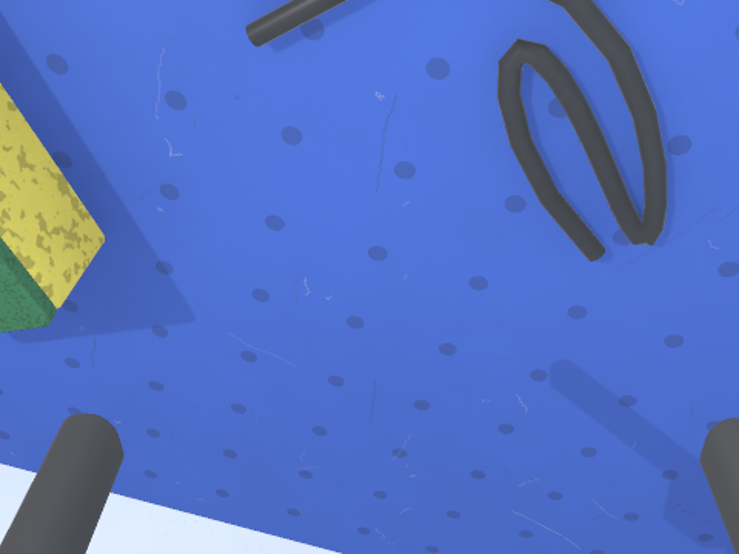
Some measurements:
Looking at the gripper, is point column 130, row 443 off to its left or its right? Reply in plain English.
Left, no doubt.

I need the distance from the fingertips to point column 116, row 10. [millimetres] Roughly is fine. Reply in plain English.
Estimated at 132 mm.

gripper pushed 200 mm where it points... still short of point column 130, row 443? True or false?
False.

